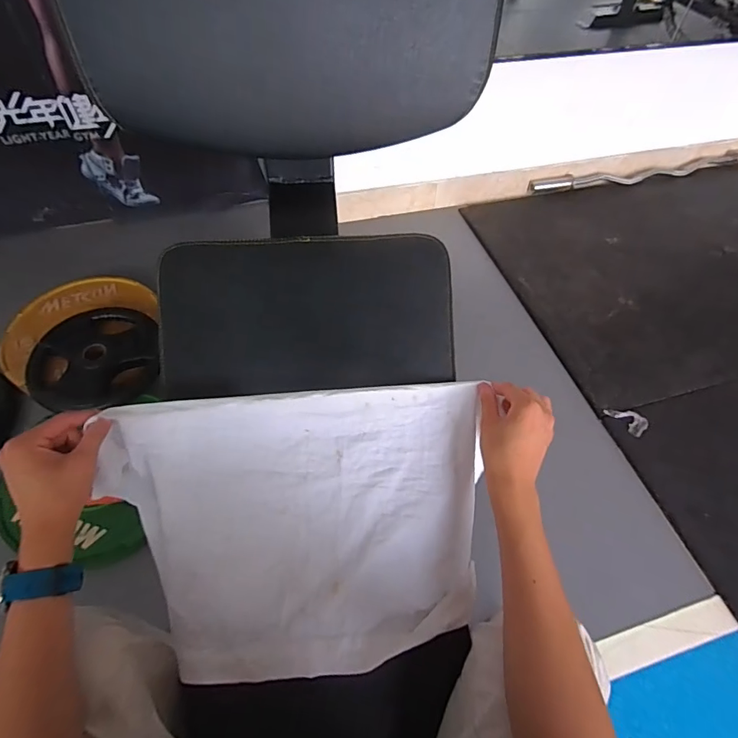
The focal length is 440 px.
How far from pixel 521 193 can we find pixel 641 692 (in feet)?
5.42

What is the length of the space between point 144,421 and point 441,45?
0.56m

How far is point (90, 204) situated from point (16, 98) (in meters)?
0.59

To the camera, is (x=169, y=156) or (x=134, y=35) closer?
(x=134, y=35)

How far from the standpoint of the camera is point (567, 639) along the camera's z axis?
0.40 meters

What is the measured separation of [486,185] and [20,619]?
183.9 centimetres

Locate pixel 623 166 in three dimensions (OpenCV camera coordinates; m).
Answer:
(1.090, -0.867, 1.871)

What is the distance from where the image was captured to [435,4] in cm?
49.9

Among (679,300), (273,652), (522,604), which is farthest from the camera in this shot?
(679,300)

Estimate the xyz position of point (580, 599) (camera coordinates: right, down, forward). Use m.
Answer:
(0.583, 0.635, 1.203)

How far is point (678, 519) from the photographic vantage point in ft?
3.53

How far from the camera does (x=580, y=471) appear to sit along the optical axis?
4.142 feet

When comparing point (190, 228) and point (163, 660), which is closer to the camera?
point (163, 660)

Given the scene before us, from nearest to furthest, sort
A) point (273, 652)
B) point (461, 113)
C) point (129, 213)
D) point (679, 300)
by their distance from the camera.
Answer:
point (273, 652) → point (461, 113) → point (679, 300) → point (129, 213)

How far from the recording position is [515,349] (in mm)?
1386

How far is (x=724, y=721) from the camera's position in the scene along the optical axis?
2.897 feet

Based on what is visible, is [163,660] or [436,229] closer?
[163,660]

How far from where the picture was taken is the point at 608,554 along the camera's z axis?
117.3cm

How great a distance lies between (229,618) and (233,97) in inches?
25.18

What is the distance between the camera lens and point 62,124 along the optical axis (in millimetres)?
1414

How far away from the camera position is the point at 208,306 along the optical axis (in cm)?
55.7

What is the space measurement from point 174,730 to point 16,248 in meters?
1.85

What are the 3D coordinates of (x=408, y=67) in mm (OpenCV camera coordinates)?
(48, -370, 536)
